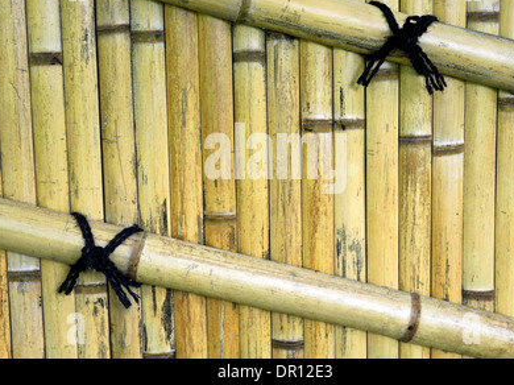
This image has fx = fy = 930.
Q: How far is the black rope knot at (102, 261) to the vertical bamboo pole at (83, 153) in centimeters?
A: Around 11.9cm
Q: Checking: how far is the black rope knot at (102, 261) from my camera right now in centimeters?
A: Around 99.3cm
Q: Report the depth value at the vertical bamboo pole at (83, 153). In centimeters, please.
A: Around 101.0cm
